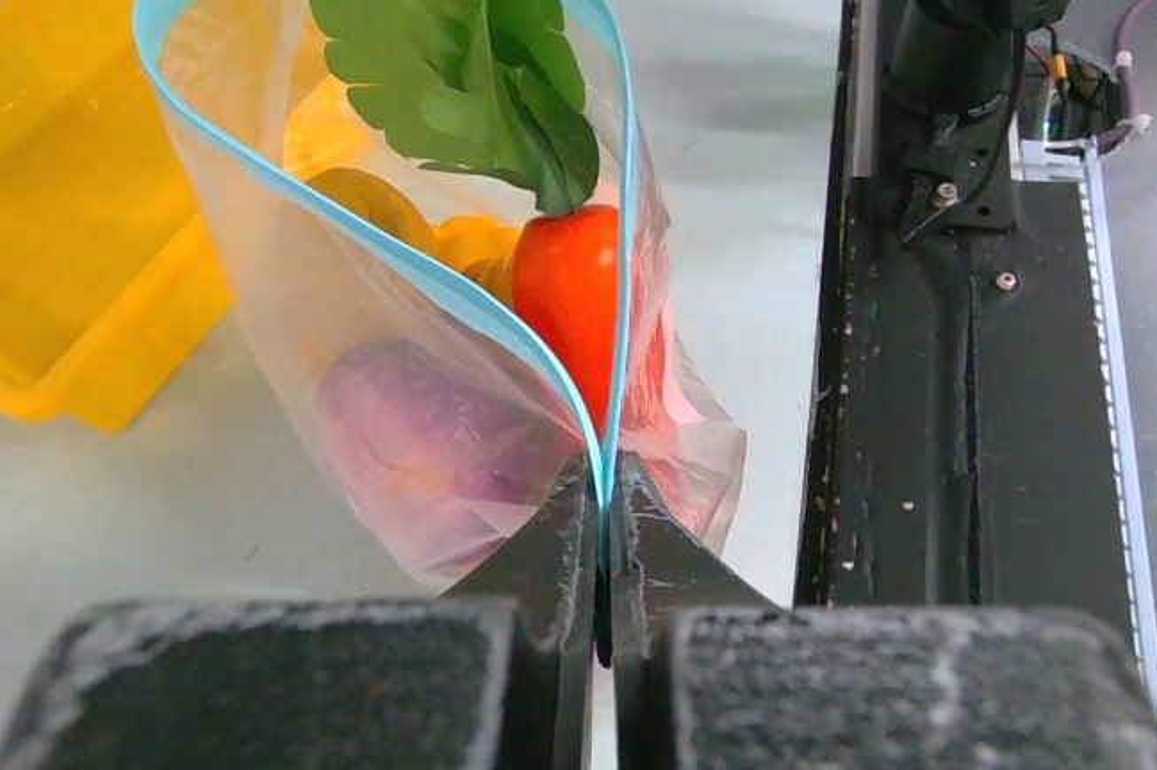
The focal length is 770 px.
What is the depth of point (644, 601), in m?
0.08
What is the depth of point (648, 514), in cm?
10.8
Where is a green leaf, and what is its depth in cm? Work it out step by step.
Location: (530, 40)
Edge pixels: (500, 57), (565, 37)
Size in the image = sqrt((565 - 500)**2 + (57 - 37)**2) = 68 px
Physical size ~ 1.5 cm
Distance from the camera = focal length * physical size / size in the image = 770 * 1.5 / 68 = 17.0 cm
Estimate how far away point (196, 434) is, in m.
0.38
